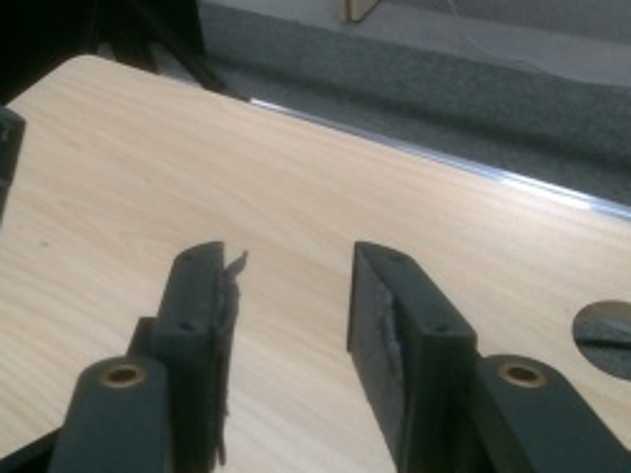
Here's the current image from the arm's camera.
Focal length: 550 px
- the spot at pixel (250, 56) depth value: 163 centimetres
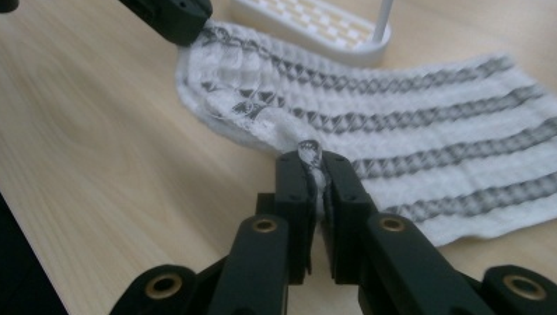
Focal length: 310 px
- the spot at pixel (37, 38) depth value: 29 centimetres
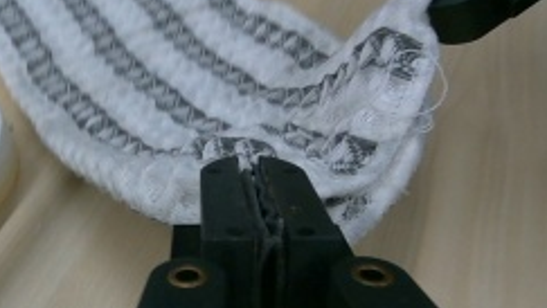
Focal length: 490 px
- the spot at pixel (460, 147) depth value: 23 centimetres
